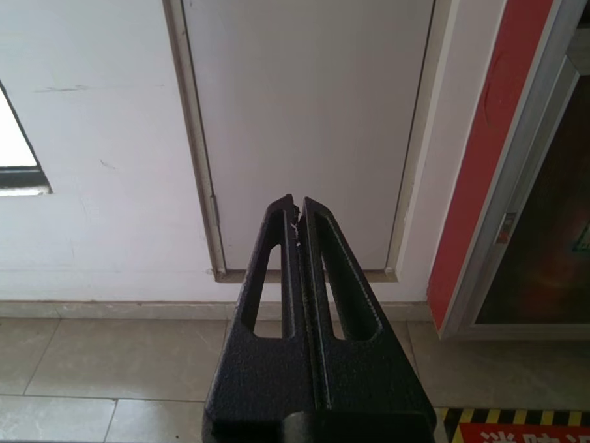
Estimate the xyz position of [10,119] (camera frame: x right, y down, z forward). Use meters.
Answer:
(-0.718, -0.257, 1.011)

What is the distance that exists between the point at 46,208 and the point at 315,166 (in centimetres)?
73.6

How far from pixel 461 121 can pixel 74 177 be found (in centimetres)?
93.9

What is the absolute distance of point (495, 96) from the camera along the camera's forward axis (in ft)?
2.85

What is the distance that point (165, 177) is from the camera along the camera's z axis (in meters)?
1.05

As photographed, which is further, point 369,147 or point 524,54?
point 369,147

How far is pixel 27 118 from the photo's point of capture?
0.94 meters

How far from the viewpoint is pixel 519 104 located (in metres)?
0.78

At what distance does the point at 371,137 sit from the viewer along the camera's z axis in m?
1.03

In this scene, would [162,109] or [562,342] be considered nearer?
[162,109]

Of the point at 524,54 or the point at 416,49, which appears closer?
the point at 524,54

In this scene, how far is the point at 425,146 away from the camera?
3.338ft

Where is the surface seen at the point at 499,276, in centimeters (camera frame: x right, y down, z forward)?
(47.1, 12.8, 102.6)

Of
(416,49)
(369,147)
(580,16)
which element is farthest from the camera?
(369,147)

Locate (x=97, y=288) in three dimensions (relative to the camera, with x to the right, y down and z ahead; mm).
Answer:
(-639, 217, 1313)

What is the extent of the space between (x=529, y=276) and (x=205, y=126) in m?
0.84

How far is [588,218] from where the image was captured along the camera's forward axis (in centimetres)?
92.3

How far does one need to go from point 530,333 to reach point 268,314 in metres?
0.74

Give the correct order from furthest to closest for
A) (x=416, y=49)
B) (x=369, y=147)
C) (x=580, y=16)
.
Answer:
(x=369, y=147)
(x=416, y=49)
(x=580, y=16)

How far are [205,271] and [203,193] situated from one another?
274 millimetres

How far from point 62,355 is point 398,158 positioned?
1.17m

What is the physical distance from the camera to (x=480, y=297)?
106.7 centimetres

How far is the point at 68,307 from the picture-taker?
53.04 inches
